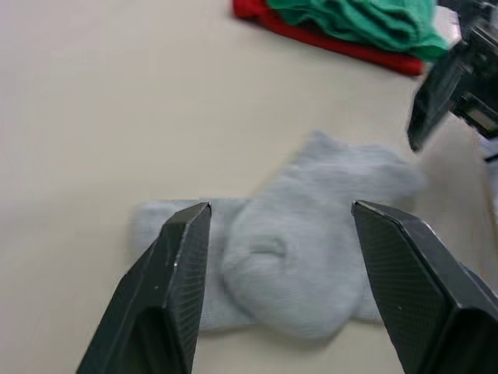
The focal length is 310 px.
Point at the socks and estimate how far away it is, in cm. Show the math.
Location: (303, 250)
Edge pixels: (264, 185), (329, 339)
Size in pixels = √((329 − 264)² + (339 − 185)²) = 167 px
True size ≈ 9.8 cm
Depth = focal length × true size ÷ size in pixels = 310 × 9.8 ÷ 167 = 18.2 cm
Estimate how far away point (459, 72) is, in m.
0.185
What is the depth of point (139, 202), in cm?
18.1
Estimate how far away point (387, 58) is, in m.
0.351
